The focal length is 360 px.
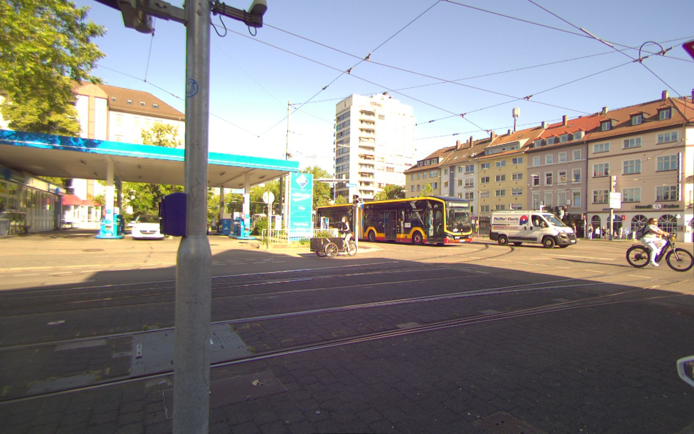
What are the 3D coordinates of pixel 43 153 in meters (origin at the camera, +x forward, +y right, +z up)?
(20.24, -17.44, 3.61)

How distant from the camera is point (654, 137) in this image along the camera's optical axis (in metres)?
47.8

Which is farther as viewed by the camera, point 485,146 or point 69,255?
point 485,146

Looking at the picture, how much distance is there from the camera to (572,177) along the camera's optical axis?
186 feet

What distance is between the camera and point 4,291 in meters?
6.31

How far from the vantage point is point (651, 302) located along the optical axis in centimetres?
635

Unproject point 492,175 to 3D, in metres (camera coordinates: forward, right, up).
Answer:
(69.30, 27.76, 8.31)

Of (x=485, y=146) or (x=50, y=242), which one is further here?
(x=485, y=146)

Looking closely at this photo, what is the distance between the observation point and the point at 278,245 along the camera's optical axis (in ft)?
59.5

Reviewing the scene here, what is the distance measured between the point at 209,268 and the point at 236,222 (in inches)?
657

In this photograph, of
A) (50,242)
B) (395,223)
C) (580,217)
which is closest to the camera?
(50,242)

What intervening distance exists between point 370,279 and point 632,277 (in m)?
6.85

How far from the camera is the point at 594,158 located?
2116 inches

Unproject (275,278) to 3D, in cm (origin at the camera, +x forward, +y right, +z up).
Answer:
(816, -171, -130)

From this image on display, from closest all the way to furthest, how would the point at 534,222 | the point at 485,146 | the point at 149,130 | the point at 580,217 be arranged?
the point at 534,222 < the point at 580,217 < the point at 149,130 < the point at 485,146

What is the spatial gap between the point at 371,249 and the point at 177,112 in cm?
1652

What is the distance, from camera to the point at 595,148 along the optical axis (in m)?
53.8

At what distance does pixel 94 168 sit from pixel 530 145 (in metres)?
62.7

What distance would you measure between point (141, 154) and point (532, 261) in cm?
2002

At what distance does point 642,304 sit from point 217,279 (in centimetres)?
822

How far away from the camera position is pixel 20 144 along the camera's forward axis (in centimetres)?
1718

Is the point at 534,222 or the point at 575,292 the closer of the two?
the point at 575,292

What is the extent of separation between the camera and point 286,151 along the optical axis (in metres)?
32.3
